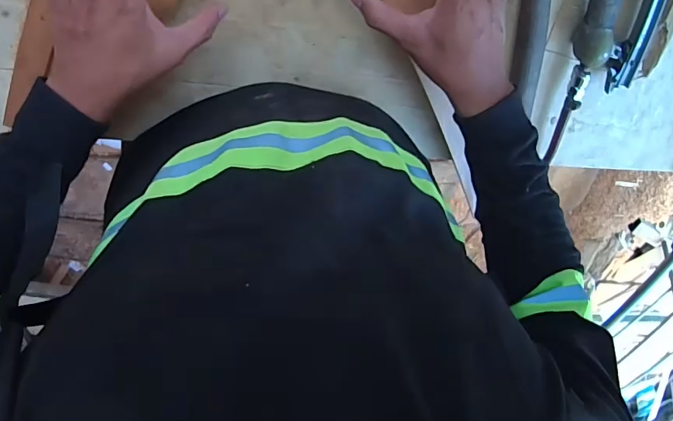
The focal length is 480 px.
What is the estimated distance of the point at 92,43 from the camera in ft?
0.934

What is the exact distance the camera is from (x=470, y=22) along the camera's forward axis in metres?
0.330

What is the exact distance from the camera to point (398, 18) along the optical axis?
0.349 metres

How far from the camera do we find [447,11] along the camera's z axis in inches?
12.89

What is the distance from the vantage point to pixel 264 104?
352 mm

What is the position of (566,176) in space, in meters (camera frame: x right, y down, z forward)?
(1.129, -0.119, 2.119)

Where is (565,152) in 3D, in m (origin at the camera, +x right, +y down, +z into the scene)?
(0.317, -0.065, 0.595)

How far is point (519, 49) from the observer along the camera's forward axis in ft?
1.494

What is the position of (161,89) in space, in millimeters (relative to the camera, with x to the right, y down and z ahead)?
(-172, -120, 440)

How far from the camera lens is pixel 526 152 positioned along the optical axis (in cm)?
37.5

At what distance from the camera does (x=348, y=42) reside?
0.435 m

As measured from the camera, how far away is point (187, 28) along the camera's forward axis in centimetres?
32.4
